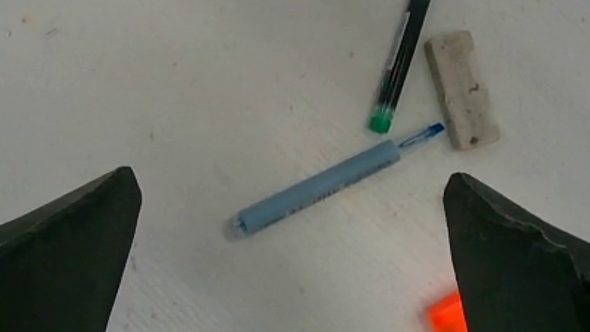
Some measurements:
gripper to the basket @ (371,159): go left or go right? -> not visible
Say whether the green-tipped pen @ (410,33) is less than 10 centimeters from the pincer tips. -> nope
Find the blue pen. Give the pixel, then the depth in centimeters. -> (322,191), 25.6 centimeters
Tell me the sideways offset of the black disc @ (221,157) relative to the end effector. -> not in the image
